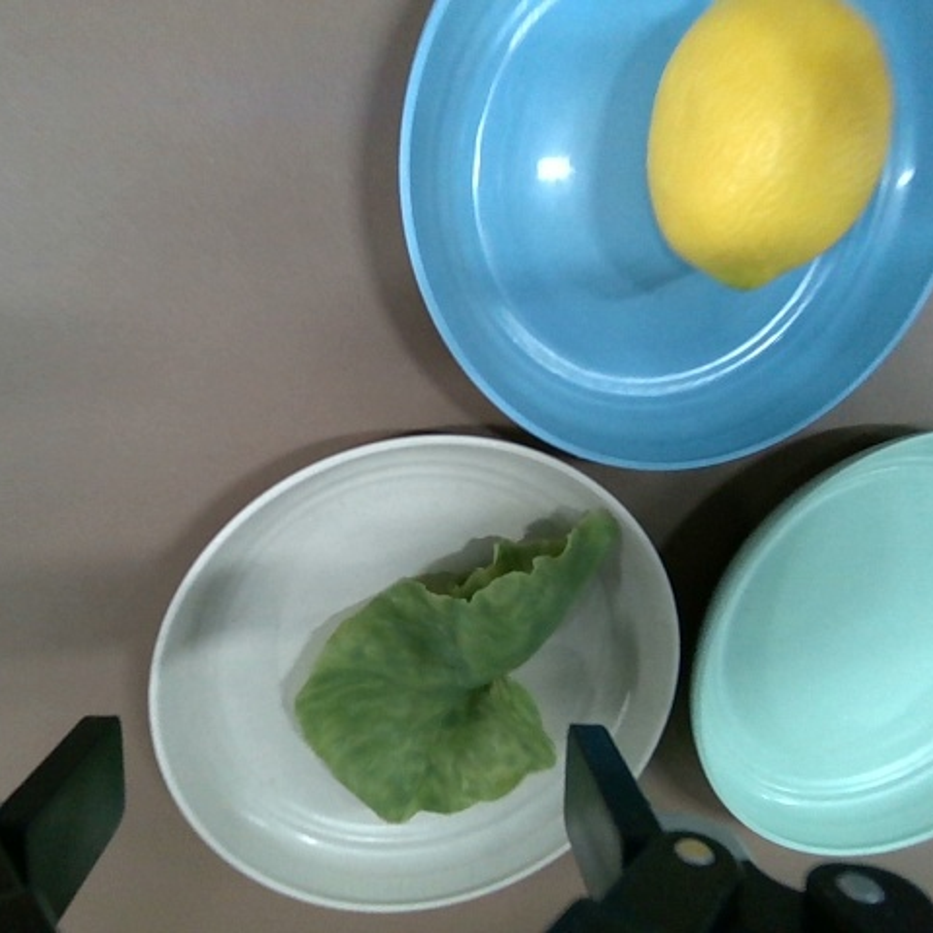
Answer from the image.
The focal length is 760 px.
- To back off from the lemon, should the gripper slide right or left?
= left
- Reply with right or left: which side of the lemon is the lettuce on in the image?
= left
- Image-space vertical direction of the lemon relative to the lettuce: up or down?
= up
